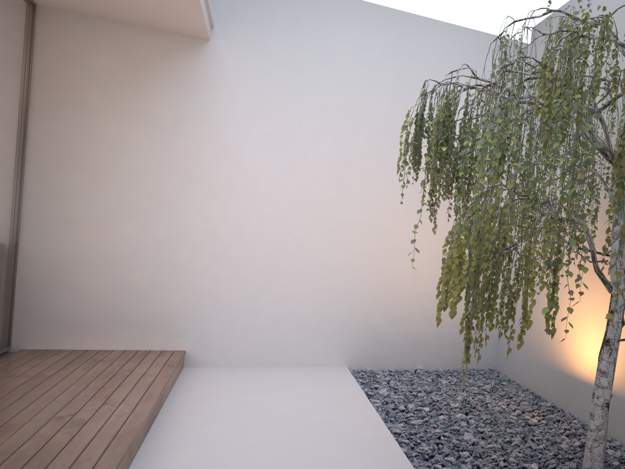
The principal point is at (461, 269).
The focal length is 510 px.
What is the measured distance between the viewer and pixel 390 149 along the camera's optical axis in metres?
4.61

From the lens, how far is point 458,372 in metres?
4.90

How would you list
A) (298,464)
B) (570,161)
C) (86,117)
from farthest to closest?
(86,117) > (298,464) > (570,161)

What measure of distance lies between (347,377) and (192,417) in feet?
4.49

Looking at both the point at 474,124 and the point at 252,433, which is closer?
the point at 474,124

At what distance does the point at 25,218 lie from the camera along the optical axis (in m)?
3.69

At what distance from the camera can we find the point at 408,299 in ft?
15.7

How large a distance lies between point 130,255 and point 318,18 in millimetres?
2421

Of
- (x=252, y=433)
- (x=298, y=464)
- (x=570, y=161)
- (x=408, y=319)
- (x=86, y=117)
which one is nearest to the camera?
(x=570, y=161)

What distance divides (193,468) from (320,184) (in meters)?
2.59

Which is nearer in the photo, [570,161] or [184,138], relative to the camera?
[570,161]

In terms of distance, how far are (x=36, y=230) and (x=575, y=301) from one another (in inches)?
158

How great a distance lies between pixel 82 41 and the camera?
3.73 m

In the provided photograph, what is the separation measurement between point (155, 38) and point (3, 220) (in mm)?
1659

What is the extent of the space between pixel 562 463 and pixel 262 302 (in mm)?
2768

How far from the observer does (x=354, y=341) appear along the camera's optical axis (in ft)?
15.2

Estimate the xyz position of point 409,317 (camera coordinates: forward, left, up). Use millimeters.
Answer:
(4799, 438, -454)

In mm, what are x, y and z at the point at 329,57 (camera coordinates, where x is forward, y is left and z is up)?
(4366, 1116, 1798)

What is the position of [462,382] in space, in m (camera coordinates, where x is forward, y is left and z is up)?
(2.12, -0.03, -0.47)

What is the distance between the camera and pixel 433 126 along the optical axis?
2.56 m

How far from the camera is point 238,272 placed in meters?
4.23

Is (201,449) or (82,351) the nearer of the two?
(201,449)

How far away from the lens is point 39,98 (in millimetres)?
3668
